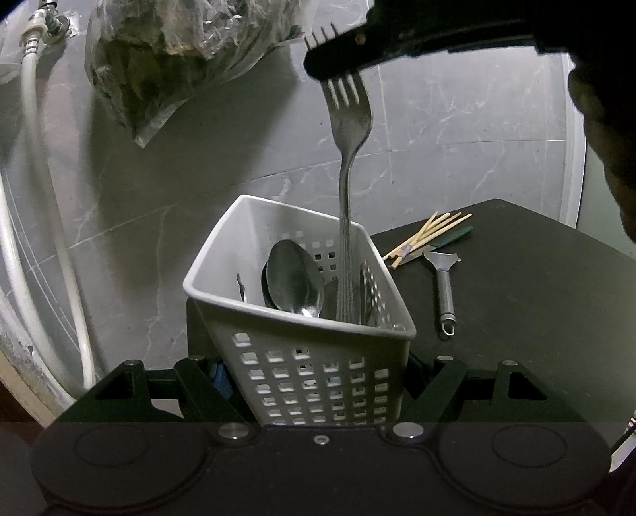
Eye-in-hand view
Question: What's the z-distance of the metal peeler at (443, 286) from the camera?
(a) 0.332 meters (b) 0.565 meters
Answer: a

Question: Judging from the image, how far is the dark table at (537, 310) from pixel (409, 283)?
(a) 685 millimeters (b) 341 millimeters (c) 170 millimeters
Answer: c

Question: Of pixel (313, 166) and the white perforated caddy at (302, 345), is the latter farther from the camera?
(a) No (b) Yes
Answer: a

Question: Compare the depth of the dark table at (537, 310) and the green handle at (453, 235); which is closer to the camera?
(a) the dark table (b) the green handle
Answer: a

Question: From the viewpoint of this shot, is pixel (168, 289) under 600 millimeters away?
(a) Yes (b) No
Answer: a

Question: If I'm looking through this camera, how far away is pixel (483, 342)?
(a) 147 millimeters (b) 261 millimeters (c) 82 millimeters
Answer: b

